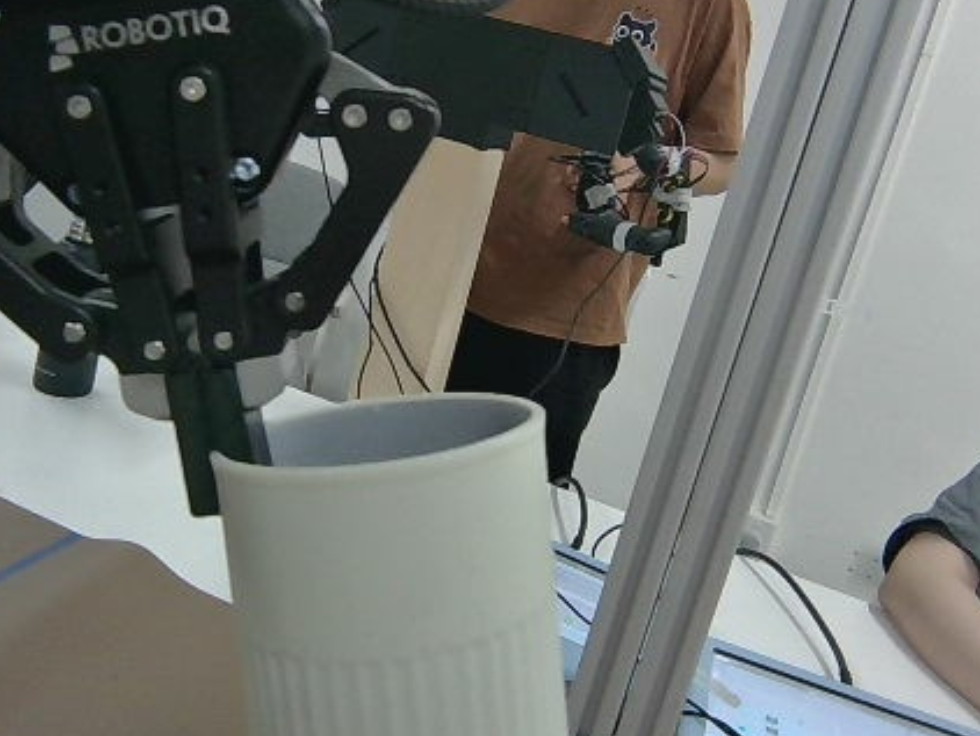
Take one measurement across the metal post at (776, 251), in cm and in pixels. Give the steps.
Real size ≈ 6.7 cm
Endpoints: (717, 233), (843, 273)
Size in pixels = √((843 − 717)² + (273 − 233)²) = 132 px
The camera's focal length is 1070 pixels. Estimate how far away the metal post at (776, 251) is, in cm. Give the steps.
Distance from the camera = focal length × real size / size in pixels = 1070 × 6.7 / 132 = 54.3 cm
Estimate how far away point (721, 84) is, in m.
1.677
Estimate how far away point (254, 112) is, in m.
0.223
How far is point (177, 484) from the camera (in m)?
1.128
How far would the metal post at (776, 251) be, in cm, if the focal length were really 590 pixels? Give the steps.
Distance from the camera = focal length × real size / size in pixels = 590 × 6.7 / 132 = 29.9 cm
